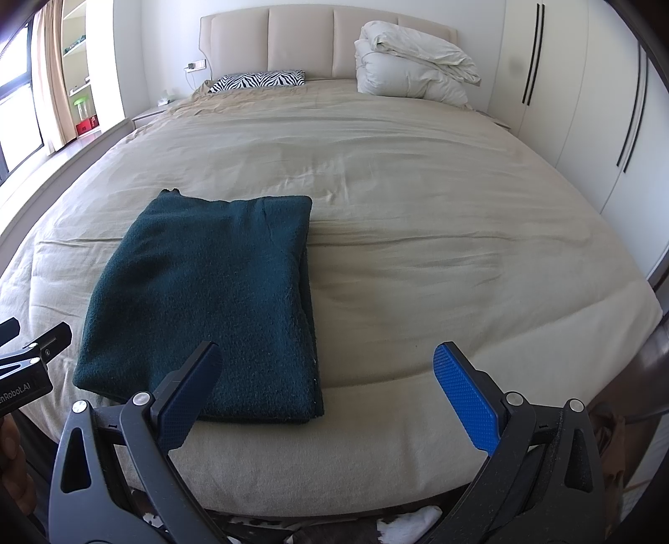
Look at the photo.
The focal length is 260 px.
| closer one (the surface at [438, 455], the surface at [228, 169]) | the surface at [438, 455] |
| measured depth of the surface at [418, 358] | 0.215m |
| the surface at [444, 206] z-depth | 0.389m |
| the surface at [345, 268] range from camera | 0.285m |
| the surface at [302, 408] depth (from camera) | 0.159m |
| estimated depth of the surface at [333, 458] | 0.155m |
